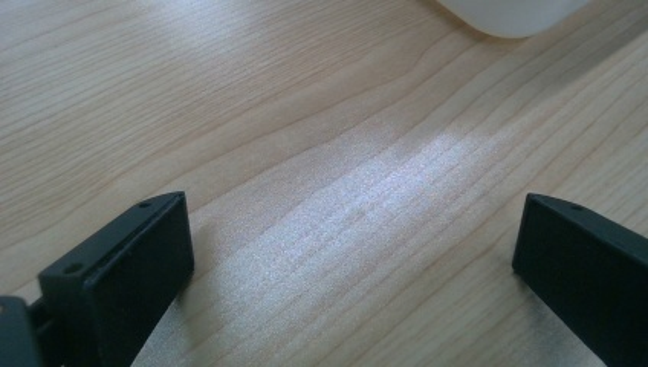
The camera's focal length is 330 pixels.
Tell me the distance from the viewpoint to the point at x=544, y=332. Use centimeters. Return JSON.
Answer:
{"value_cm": 9.1}
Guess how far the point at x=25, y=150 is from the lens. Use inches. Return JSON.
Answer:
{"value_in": 4.6}
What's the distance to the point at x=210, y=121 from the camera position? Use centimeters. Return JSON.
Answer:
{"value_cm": 12.3}
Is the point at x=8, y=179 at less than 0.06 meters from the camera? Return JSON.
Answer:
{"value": false}
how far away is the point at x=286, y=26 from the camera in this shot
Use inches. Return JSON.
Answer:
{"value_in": 5.7}
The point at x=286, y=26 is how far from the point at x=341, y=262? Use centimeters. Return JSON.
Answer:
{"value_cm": 10.5}
